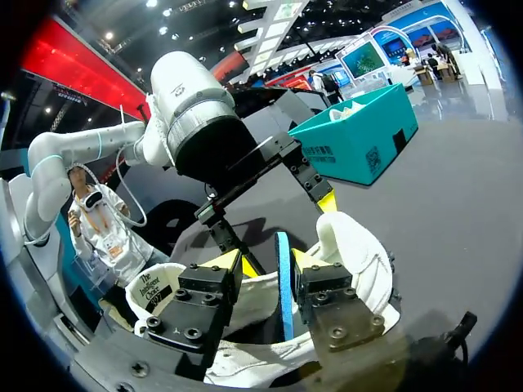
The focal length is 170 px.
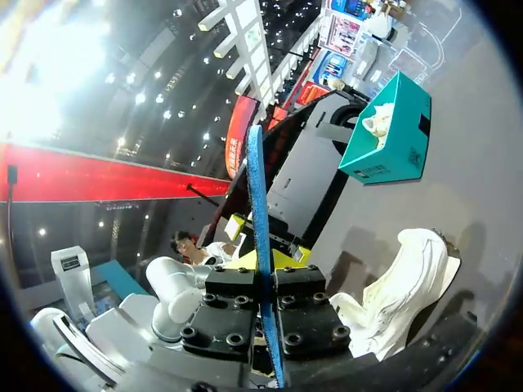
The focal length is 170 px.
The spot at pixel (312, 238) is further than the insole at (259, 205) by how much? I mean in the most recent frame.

2.54m

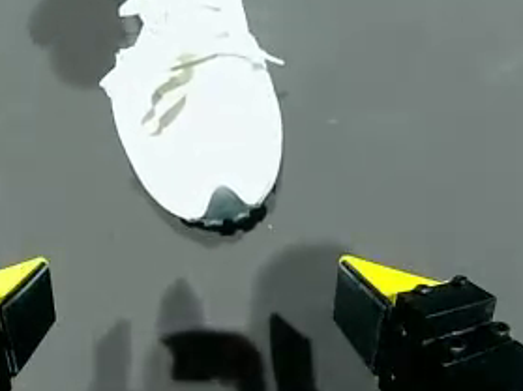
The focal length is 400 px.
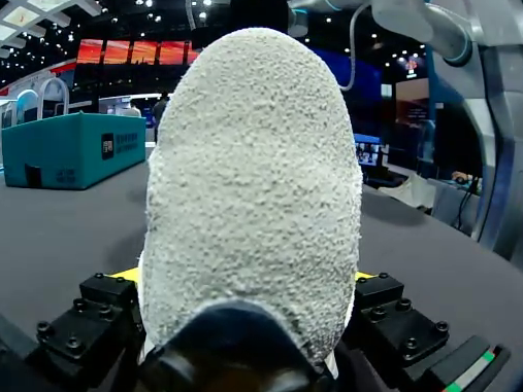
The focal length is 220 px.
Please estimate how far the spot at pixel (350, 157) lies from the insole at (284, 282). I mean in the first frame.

0.29m

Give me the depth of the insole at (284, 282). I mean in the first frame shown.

0.09m

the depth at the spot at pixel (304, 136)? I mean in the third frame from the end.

2.63m

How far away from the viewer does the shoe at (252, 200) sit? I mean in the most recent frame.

0.05m

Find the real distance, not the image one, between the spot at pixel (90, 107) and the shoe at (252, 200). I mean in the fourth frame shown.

6.24m

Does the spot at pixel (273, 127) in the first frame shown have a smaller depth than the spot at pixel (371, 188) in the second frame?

no

